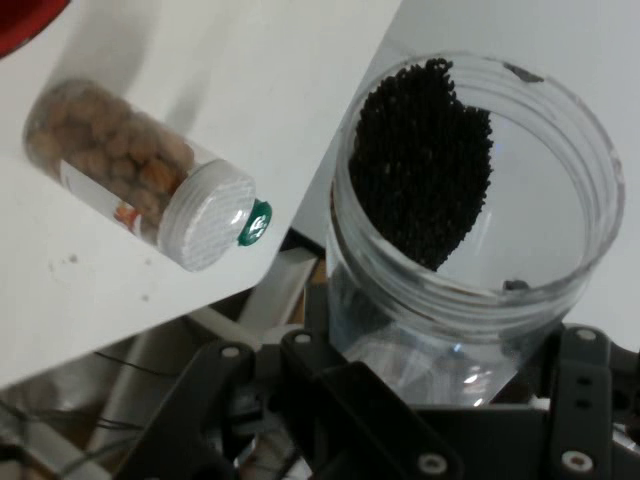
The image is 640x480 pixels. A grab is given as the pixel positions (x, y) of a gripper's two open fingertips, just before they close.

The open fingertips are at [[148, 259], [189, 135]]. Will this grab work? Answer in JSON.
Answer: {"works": true}

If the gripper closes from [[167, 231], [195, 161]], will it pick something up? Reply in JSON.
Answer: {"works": false, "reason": "too_narrow"}

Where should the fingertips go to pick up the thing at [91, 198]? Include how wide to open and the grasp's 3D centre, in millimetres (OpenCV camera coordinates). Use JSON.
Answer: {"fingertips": [[138, 261], [221, 136]], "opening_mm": 87, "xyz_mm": [-81, -24, 352]}

